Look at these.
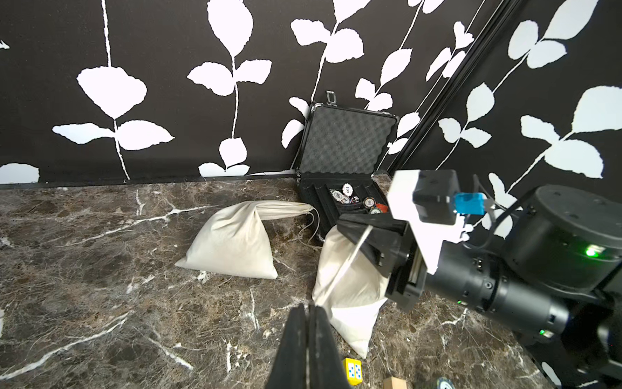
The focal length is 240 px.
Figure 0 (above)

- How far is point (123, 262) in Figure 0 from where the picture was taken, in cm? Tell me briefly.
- The depth of point (123, 262) in Figure 0 is 43.2 cm.
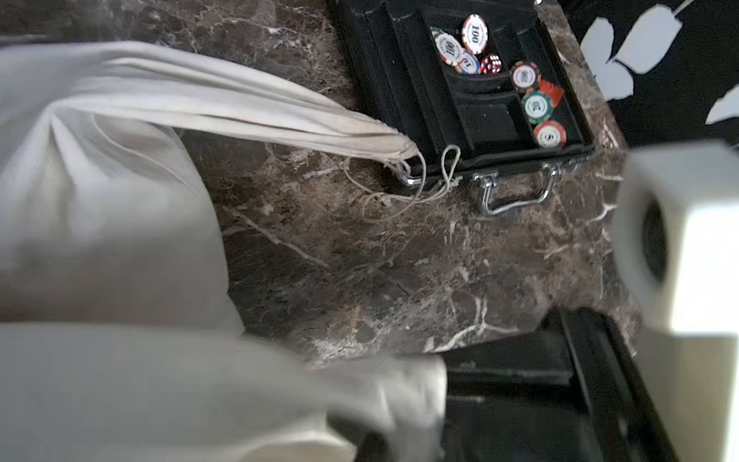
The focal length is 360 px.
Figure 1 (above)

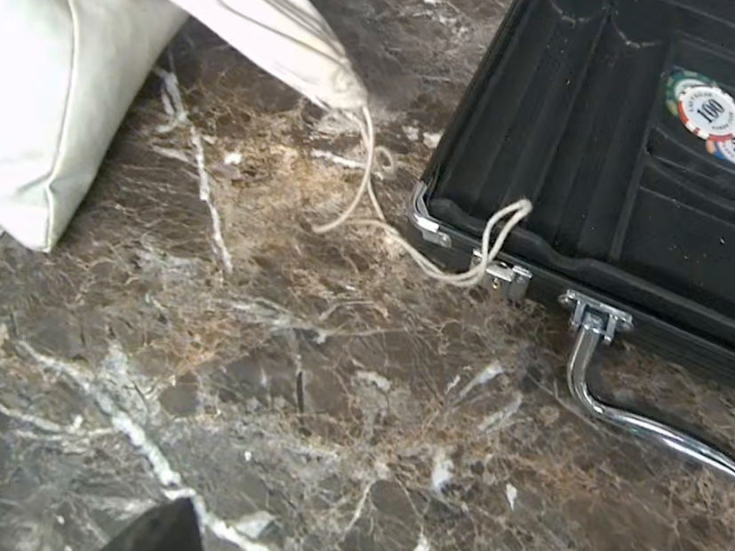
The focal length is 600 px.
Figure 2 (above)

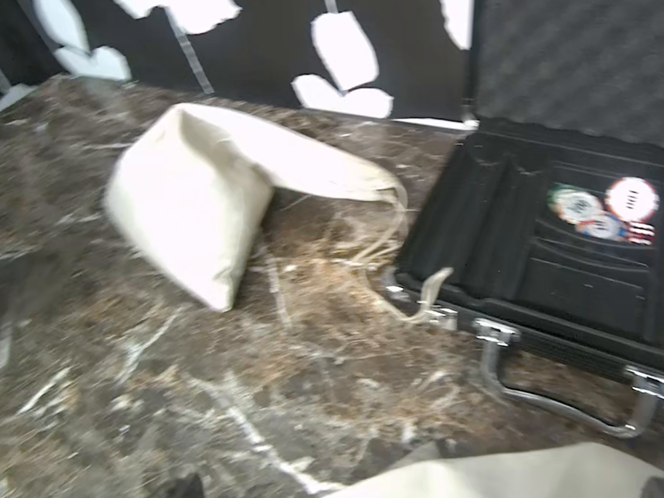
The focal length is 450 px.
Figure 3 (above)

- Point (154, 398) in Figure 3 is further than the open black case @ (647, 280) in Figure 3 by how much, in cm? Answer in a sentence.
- The extra depth of point (154, 398) in Figure 3 over the open black case @ (647, 280) in Figure 3 is 5.9 cm.
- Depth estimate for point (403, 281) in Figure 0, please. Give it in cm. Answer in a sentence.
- Relative to the camera, point (403, 281) in Figure 0 sits at a depth of 23.5 cm.
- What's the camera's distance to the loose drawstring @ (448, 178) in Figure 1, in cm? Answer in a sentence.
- The estimated depth of the loose drawstring @ (448, 178) in Figure 1 from the camera is 31.6 cm.
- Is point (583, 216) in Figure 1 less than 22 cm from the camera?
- nope
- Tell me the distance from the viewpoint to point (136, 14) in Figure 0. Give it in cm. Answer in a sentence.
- The photo places point (136, 14) in Figure 0 at a depth of 36.5 cm.
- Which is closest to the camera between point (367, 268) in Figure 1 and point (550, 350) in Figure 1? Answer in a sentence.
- Point (367, 268) in Figure 1 and point (550, 350) in Figure 1 differ in depth, and the closer of them is point (550, 350) in Figure 1.
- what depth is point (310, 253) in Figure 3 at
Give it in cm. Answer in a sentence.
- The distance from the camera to point (310, 253) in Figure 3 is 43.8 cm.
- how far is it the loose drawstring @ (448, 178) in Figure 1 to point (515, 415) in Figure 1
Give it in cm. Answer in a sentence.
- Between the loose drawstring @ (448, 178) in Figure 1 and point (515, 415) in Figure 1, the distance is 23.7 cm.
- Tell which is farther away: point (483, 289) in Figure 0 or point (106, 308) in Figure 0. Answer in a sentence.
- Of the two, point (483, 289) in Figure 0 and point (106, 308) in Figure 0, the farther is point (106, 308) in Figure 0.
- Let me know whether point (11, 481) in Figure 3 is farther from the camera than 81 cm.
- nope
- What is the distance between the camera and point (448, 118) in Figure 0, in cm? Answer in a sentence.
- Point (448, 118) in Figure 0 lies at roughly 81.0 cm from the camera.
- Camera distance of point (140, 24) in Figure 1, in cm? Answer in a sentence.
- Seen from the camera, point (140, 24) in Figure 1 lies at a depth of 30.8 cm.
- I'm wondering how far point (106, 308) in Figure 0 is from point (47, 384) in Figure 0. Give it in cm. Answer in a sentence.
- The direct distance between point (47, 384) in Figure 0 and point (106, 308) in Figure 0 works out to 9.3 cm.
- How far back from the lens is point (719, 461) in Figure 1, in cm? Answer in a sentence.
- The camera sees point (719, 461) in Figure 1 at a depth of 7.3 cm.
